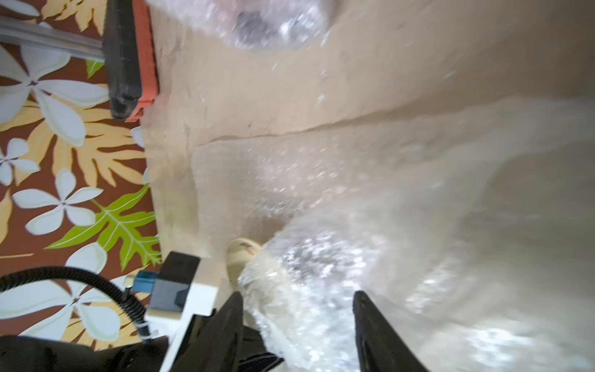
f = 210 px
What is the true 3D distance from the spot at [419, 86] to the spot at [244, 140]?
[A] 357 millimetres
[B] 42 millimetres
[C] 86 millimetres
[D] 175 millimetres
[D]
quick q: the spot at [419, 86] under 200 millimetres from the cam?
[A] Yes
[B] No
[A]
In this picture, how far from the camera is the spot at [94, 179]?
[A] 566 millimetres
[B] 1061 millimetres
[C] 301 millimetres
[D] 1990 millimetres
[A]
How far away from the viewer does the spot at [182, 196] sit?
[A] 213 millimetres
[B] 1573 millimetres
[C] 414 millimetres
[D] 807 millimetres
[C]
If you measured straight from the spot at [182, 196] to the spot at [94, 179] with a ruler, what would you get?
[A] 357 millimetres
[B] 755 millimetres
[A]
What's the camera depth reading for the spot at [344, 243]?
[A] 356 millimetres
[B] 159 millimetres
[C] 107 millimetres
[D] 238 millimetres
[B]
Depth to the spot at [407, 96], please.
[A] 254 millimetres
[B] 117 millimetres
[C] 54 millimetres
[D] 553 millimetres
[B]
Please report the distance between the lens and the spot at [244, 140].
[A] 235 millimetres
[B] 332 millimetres
[A]
